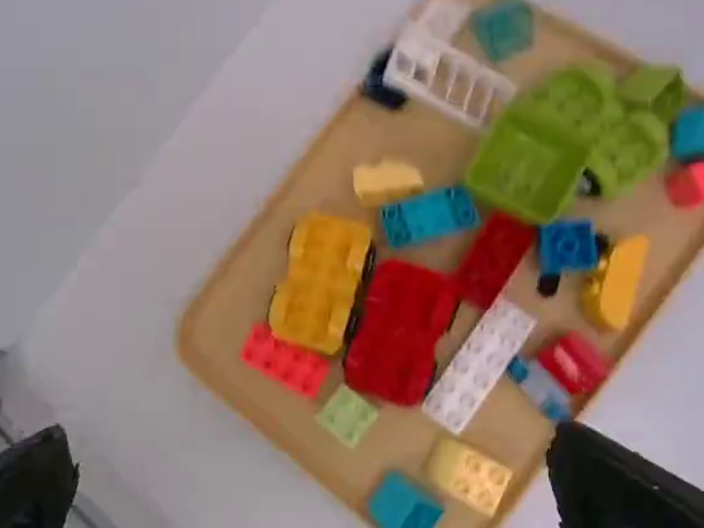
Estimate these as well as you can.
Q1. Is the yellow curved block at (x=618, y=283) less than 38 cm away from the gripper tips or not? (Y/N)
A1. Y

Q2. By how much should the gripper move forward to bring its tips level with the long white studded brick at (x=479, y=364)?
A2. 20.8 cm

Q3. Distance of the pale yellow brick at (x=467, y=475) from the lens?
A3. 32.8 cm

Q4. camera view, up or down, to get the fingers pointed at the pale yellow brick at (x=467, y=475)
A4. down

Q5. Determine the left-right offset of the long white studded brick at (x=479, y=364) from the fingertips.
A5. 11.7 cm to the right

Q6. Does the bright red flat brick at (x=285, y=361) lie on the left-hand or right-hand side of the gripper?
A6. left

Q7. Is the tan rectangular tray at (x=252, y=283) positioned less than 40 cm from the arm's fingertips? (Y/N)
A7. Y

Q8. Along the direction of approach, how far does the bright red flat brick at (x=285, y=361) lie ahead of the tips?
A8. 23.1 cm

